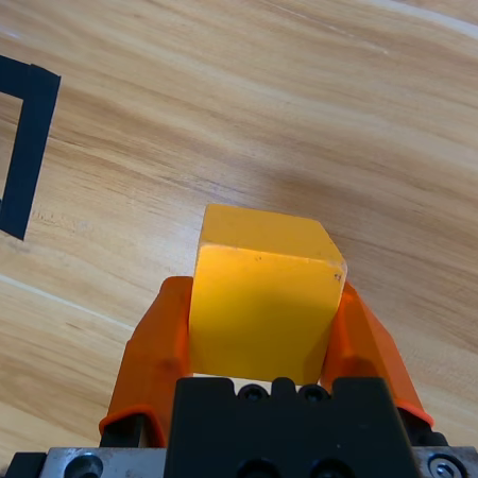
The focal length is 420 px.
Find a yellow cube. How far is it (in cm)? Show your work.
Position in the image: (270, 268)
Endpoints: (194, 286), (337, 306)
Apparent size = √((337 - 194)² + (306 - 286)²) = 144 px
True size ≈ 4.2 cm
Distance from the camera = focal length · true size / apparent size = 420 · 4.2 / 144 = 12.2 cm
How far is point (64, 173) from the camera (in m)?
0.250
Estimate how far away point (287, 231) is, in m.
0.136
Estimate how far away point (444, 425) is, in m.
0.248
